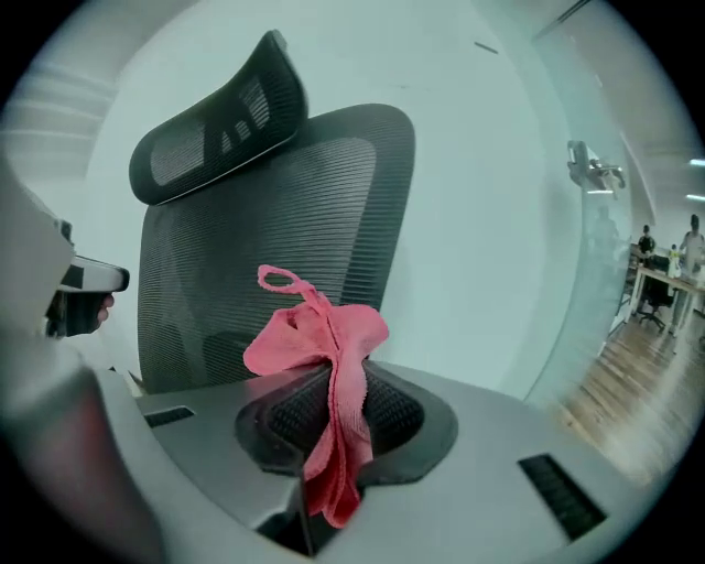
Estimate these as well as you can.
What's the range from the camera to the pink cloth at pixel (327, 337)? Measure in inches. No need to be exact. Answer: 4 inches.
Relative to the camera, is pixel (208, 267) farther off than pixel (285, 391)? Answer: Yes.
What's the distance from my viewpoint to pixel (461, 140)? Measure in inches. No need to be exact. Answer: 6 inches.
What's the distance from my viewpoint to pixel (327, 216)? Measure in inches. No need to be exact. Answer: 6 inches.
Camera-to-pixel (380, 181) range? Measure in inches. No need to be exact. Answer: 5 inches.
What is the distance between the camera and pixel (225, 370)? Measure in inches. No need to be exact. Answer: 6 inches.
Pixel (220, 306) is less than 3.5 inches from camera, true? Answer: No.
